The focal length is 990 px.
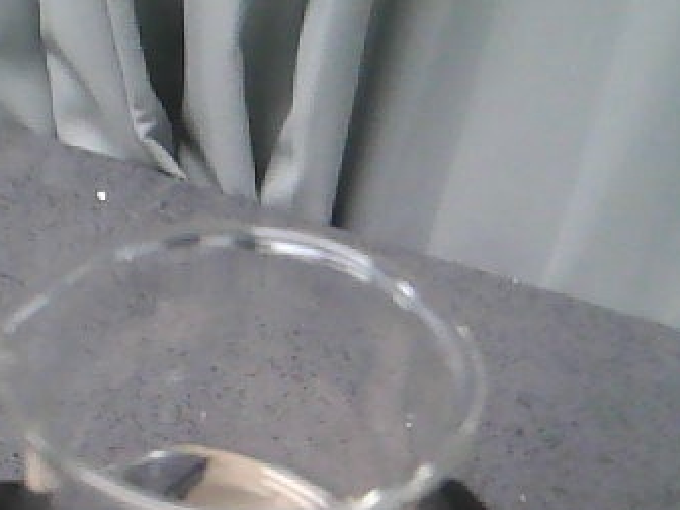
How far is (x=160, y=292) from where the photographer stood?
9.8cm

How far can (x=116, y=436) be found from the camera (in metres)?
0.106

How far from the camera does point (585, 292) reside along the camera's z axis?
0.510m

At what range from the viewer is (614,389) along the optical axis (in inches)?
17.25

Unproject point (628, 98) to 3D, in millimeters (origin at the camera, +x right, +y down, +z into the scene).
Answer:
(128, -70, 466)

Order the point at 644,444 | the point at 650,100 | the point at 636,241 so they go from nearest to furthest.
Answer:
the point at 644,444 < the point at 650,100 < the point at 636,241

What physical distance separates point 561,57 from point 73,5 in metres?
0.246

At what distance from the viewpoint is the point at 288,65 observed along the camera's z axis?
516 mm

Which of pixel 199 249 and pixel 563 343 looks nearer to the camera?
pixel 199 249

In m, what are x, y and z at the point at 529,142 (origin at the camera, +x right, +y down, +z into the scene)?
(0.092, -0.055, 0.504)

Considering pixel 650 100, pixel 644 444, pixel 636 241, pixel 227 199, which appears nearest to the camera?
pixel 644 444

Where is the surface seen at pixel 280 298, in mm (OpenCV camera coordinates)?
(-6, 5, 104)

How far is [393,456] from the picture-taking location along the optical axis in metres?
0.115

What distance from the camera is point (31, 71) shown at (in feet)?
1.811

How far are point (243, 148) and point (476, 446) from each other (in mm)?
217

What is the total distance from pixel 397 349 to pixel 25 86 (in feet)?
1.611

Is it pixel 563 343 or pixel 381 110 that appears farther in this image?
pixel 381 110

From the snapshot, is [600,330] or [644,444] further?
[600,330]

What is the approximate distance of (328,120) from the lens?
501 millimetres

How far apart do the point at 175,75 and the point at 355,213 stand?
122 millimetres

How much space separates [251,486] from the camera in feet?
0.378

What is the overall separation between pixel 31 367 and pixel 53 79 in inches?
19.32

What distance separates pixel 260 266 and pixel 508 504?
0.901ft
